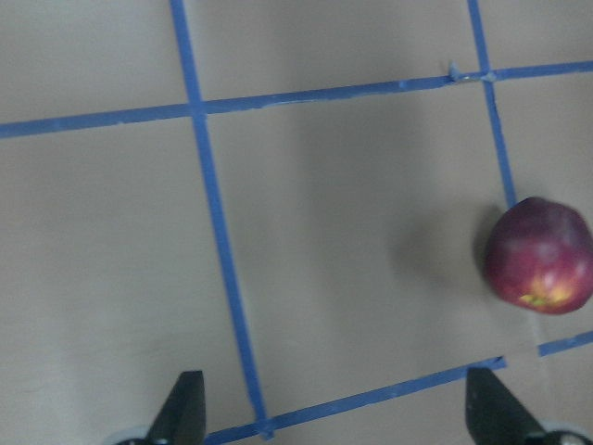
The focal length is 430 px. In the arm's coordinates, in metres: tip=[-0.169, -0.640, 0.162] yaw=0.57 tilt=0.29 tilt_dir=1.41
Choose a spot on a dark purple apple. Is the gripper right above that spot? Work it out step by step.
Dark purple apple: at (538, 264)
Spot straight below the gripper: (275, 323)
Error right in the image ≈ 0.190 m
Error up in the image ≈ 0.040 m
Image right, in the arm's axes = (cos(yaw), sin(yaw)) = (cos(0.57), sin(0.57)) = (0.842, 0.540)
Image up, in the arm's axes = (-sin(yaw), cos(yaw)) = (-0.540, 0.842)
Move = error right · image right + error up · image up = 0.190 · (0.842, 0.540) + 0.040 · (-0.540, 0.842) = (0.138, 0.136) m
New position = tip + move = (-0.169, -0.640) + (0.138, 0.136) = (-0.031, -0.504) m
Distance to move = √(0.138² + 0.136²) = 0.194 m
Lined up (within 0.02 m)? 0.194 ≥ 0.02, so no
